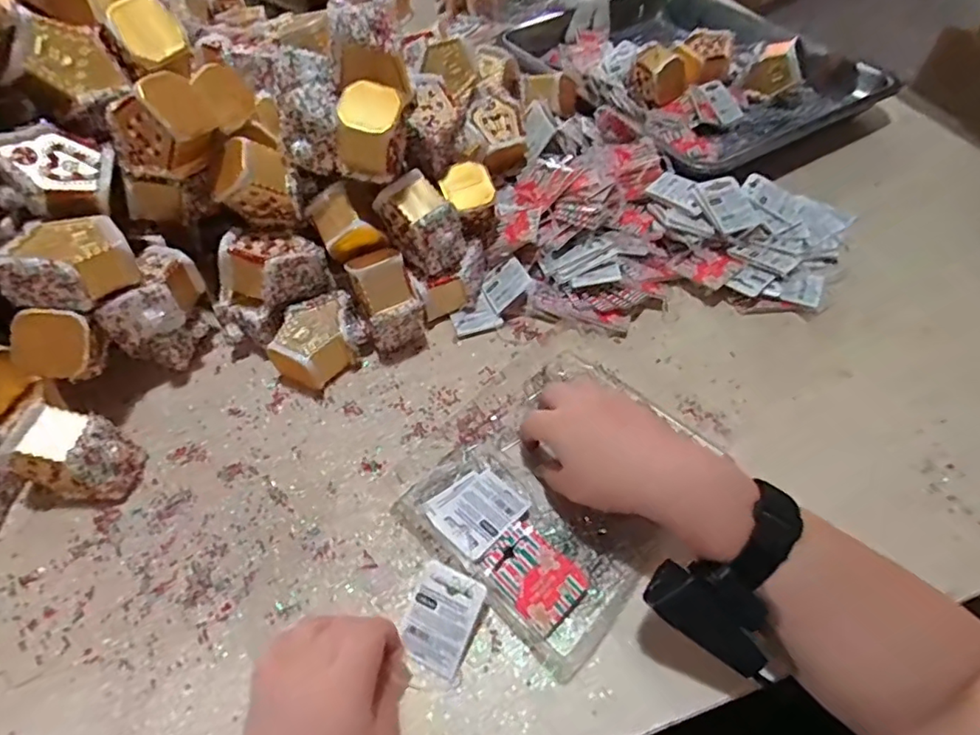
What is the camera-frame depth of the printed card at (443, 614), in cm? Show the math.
Edge pixels: (460, 572), (422, 666)
True size parallel to the image plane ≈ 6.5 cm
Size in the image = √((460 - 422)² + (666 - 572)²) = 101 px
Focal length ≈ 560 px
Distance = focal length · true size / size in the image = 560 · 6.5 / 101 = 36.0 cm
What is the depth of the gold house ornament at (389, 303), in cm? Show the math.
Edge pixels: (369, 252), (408, 349)
True size parallel to the image plane ≈ 9.3 cm
Size in the image = √((408 - 369)² + (349 - 252)²) = 105 px
Distance = focal length · true size / size in the image = 560 · 9.3 / 105 = 49.6 cm
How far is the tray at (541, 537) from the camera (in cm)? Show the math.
Edge pixels: (562, 353), (562, 683)
True size parallel to the image plane ≈ 24.8 cm
Size in the image = 683 - 353 = 330 px
Distance = focal length · true size / size in the image = 560 · 24.8 / 330 = 42.1 cm
